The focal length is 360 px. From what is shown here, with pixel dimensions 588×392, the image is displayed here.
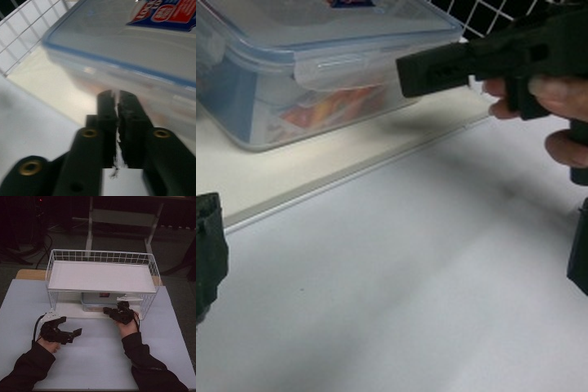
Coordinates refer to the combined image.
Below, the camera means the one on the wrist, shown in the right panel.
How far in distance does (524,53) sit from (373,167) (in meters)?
0.120

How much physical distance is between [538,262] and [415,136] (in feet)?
0.420

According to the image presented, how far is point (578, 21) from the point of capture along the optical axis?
18.1 centimetres

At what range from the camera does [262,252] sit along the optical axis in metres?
0.180

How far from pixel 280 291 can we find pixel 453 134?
0.725 ft

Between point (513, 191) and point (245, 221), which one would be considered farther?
point (513, 191)

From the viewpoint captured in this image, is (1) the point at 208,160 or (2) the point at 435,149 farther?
(2) the point at 435,149

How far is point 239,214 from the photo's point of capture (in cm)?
18.0

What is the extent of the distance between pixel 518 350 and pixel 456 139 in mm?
188

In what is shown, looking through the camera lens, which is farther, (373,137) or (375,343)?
(373,137)

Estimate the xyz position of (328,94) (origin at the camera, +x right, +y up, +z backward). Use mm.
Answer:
(-39, 62, -214)

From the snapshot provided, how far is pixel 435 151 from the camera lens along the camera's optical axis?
0.302 m

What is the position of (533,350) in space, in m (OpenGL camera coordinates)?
(0.077, -0.085, -0.201)

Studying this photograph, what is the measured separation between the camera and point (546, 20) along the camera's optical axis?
193 mm

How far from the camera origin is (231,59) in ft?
0.553

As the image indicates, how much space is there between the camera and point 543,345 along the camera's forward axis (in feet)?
0.674

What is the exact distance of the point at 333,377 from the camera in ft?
0.499
